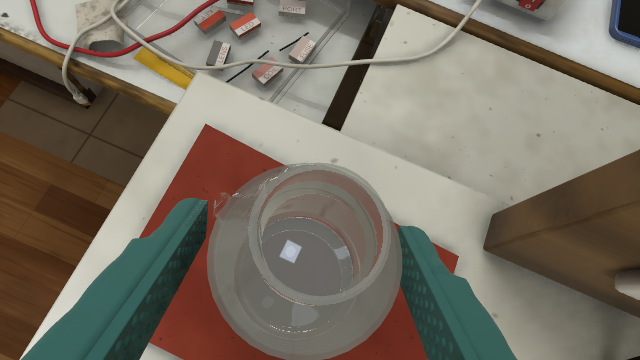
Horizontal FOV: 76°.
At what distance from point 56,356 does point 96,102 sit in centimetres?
118.2

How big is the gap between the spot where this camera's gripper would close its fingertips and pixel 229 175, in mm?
69

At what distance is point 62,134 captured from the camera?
1.060 meters

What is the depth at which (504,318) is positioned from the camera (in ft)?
0.707

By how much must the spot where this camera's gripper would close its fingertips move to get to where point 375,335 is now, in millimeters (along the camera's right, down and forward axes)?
(34, 55, 34)

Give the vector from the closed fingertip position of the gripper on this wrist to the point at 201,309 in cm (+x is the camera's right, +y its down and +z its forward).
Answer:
(-5.0, 4.1, 3.0)

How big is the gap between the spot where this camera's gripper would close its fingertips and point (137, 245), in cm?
6.6

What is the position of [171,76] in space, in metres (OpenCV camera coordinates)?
(-0.133, -0.092, 0.364)

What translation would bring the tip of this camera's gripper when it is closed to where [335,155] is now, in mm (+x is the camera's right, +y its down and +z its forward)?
(16, -35, 67)

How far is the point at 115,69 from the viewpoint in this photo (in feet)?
1.186

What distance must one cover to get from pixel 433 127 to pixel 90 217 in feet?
3.141

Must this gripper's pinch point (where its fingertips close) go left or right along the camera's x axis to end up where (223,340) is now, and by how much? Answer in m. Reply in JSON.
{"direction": "left", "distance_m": 0.039}

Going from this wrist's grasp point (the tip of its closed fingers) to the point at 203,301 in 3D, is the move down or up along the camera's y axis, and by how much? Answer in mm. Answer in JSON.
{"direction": "down", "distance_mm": 38}

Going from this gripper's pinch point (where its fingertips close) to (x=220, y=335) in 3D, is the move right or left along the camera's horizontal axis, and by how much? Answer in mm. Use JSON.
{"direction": "left", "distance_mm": 40}

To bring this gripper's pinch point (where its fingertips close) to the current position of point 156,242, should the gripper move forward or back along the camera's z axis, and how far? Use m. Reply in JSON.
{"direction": "back", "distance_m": 0.044}

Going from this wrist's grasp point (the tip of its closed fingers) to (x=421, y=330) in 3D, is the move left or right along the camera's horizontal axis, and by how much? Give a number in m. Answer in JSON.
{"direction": "right", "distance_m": 0.038}

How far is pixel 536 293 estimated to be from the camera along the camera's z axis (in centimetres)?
22.1

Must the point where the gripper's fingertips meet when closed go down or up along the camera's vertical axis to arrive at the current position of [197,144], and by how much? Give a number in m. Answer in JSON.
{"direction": "up", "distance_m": 0.040}

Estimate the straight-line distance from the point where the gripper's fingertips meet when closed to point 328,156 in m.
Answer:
0.076

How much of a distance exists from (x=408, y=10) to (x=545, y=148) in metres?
0.159
